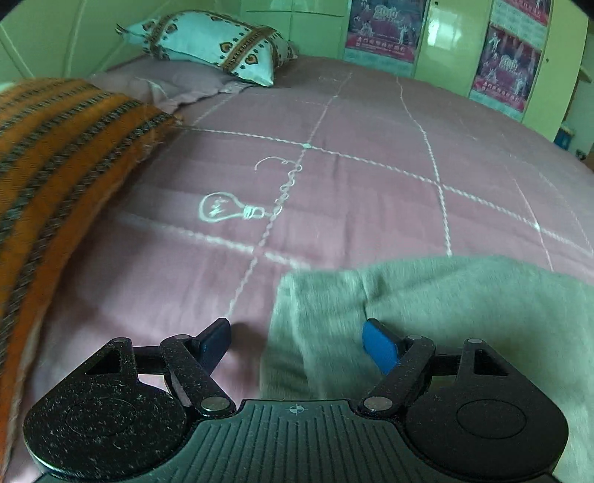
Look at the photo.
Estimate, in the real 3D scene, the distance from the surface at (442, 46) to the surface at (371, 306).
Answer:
Roughly 62.9 inches.
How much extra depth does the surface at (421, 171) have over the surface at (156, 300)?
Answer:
Roughly 4.7 inches.
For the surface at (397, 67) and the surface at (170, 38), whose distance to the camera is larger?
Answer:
The surface at (397, 67).
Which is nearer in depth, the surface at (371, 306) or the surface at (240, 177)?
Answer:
The surface at (371, 306).
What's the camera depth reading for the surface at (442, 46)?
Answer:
Roughly 39.3 inches.
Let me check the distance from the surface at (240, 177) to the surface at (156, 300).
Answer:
Roughly 5.4 inches.
